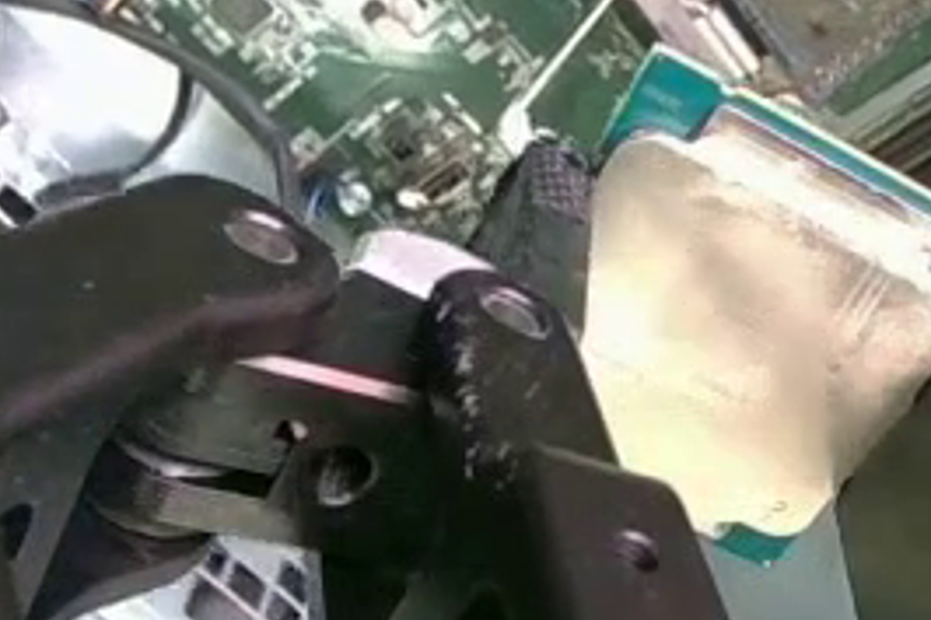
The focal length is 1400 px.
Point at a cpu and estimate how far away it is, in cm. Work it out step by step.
Pixel: (747, 334)
Endpoints: (586, 224), (902, 412)
Apparent size = √((902 − 586)² + (412 − 224)²) = 368 px
True size ≈ 4.1 cm
Depth = focal length × true size ÷ apparent size = 1400 × 4.1 ÷ 368 = 15.6 cm
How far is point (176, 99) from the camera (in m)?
0.333
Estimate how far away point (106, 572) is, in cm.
9.6
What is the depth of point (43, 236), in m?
0.091
